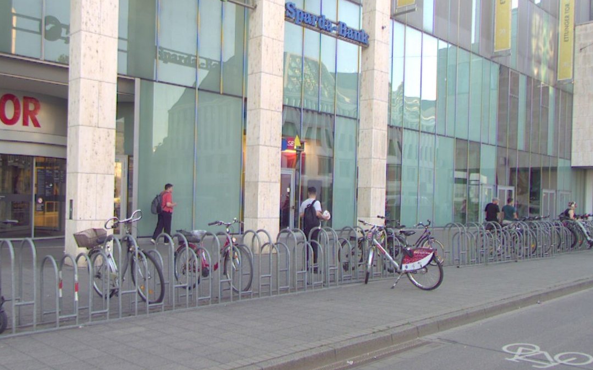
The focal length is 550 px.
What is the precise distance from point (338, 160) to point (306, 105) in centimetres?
271

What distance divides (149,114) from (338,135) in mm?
8866

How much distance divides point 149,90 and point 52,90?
9.11ft

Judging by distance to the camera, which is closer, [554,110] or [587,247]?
[587,247]

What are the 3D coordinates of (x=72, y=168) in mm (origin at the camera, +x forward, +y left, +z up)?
(10429, 4491, 323)

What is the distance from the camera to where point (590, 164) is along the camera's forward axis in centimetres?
4492

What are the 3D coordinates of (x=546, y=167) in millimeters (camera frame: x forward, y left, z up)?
(38677, -15771, 1059)

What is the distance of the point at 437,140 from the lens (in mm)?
27929

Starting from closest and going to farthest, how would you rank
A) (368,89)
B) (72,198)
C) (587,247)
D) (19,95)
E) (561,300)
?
(561,300), (72,198), (19,95), (368,89), (587,247)

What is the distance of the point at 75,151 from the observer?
10356 mm

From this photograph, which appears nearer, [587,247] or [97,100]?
[97,100]

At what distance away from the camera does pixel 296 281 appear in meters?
9.55

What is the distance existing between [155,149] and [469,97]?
19.9 meters

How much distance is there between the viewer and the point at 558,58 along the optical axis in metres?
40.1

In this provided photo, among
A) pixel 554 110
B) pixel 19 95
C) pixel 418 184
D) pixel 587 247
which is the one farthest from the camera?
pixel 554 110

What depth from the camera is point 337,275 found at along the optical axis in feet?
36.0

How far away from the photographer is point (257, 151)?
46.7 ft

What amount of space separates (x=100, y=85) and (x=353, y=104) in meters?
13.7

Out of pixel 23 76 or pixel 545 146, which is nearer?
pixel 23 76

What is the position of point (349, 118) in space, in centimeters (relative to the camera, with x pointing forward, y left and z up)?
(2266, -200, 255)

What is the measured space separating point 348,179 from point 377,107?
5.00 meters

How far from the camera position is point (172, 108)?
52.5 feet

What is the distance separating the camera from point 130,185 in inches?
640
